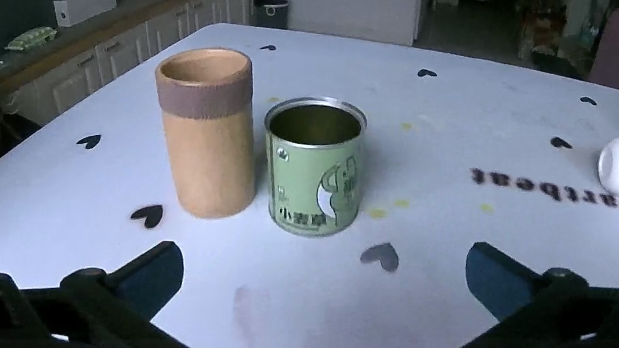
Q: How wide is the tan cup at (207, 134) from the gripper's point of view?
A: 6 cm
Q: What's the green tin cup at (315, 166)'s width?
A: 7 cm
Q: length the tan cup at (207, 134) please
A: 13 cm
